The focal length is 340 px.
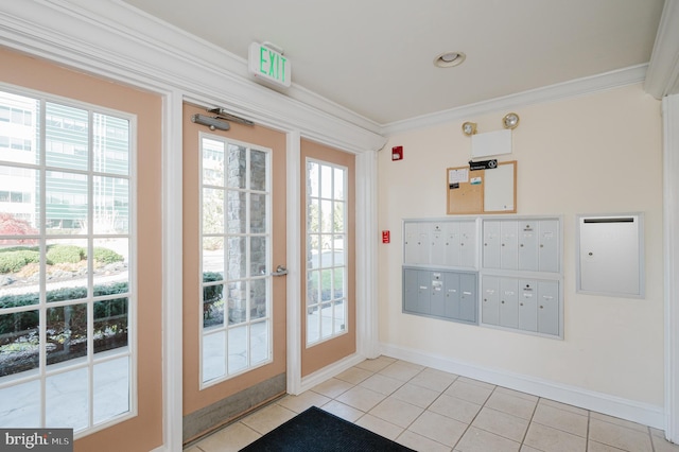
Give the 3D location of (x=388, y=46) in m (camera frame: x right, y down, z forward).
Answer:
(0.31, -1.12, 2.09)

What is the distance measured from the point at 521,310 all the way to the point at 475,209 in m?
0.93

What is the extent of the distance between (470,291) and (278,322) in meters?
1.73

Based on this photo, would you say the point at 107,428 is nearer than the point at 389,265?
Yes

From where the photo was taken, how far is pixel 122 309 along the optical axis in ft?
6.00

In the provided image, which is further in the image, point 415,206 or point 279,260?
point 415,206

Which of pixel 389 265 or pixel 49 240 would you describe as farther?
pixel 389 265

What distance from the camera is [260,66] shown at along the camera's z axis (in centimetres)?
210

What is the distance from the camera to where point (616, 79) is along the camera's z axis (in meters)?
2.40

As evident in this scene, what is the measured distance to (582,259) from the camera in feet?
8.33

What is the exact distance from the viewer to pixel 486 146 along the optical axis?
2967 mm

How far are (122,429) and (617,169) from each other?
11.7ft

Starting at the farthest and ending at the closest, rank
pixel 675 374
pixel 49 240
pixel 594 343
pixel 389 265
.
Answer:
pixel 389 265, pixel 594 343, pixel 675 374, pixel 49 240

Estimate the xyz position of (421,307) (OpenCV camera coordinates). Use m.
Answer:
(0.82, 0.81, 3.36)

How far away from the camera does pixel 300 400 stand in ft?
8.63

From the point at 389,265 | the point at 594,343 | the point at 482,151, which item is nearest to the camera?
the point at 594,343

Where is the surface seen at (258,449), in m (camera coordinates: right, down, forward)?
(-0.49, 1.36, 2.04)

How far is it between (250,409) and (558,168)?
2984mm

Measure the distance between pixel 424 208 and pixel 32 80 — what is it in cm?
293

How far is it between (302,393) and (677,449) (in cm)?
246

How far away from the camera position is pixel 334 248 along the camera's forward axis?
3268 mm

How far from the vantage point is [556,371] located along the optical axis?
2637 millimetres

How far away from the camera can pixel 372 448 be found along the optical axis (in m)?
2.05
